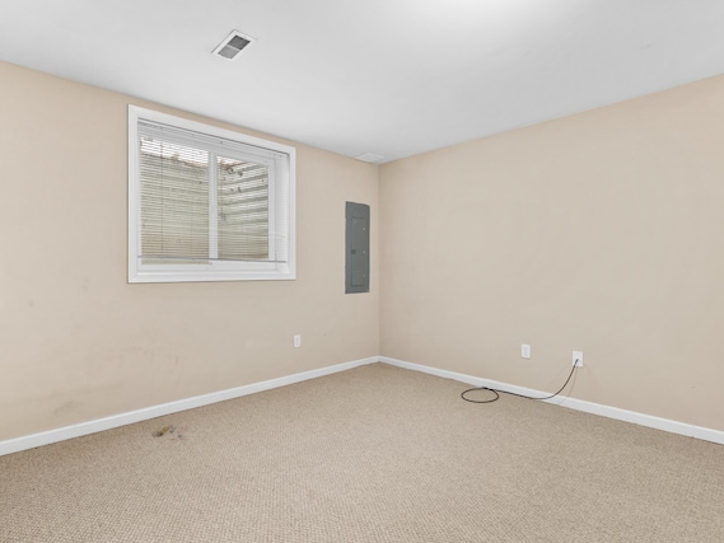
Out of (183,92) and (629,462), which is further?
(183,92)

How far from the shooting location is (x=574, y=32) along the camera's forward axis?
6.54 ft

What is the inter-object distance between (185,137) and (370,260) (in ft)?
7.18

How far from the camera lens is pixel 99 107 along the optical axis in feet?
8.69

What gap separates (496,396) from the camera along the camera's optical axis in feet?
11.0

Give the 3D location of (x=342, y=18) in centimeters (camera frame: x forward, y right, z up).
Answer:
(190, -9, 120)

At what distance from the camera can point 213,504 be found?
1.81 m

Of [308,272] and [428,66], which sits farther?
[308,272]

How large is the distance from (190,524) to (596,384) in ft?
9.02

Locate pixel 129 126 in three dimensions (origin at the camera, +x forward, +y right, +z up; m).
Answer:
(2.76, -1.59, 0.99)

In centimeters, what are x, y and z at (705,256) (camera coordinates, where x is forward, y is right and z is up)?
(248, 213, 10)

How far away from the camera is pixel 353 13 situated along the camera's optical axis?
1.86m

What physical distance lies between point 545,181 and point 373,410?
226cm

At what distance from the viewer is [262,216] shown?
3638 mm

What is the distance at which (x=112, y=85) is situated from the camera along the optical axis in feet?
8.54

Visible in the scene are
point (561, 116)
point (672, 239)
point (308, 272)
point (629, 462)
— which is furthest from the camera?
point (308, 272)

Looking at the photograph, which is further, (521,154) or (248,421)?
(521,154)

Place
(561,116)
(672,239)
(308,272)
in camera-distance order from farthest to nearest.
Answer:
1. (308,272)
2. (561,116)
3. (672,239)

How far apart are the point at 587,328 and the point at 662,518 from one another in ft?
4.91

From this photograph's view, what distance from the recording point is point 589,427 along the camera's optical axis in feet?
8.74

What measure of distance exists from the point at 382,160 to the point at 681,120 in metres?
2.58

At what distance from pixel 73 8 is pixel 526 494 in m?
3.06

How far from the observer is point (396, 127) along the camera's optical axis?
3.37 meters
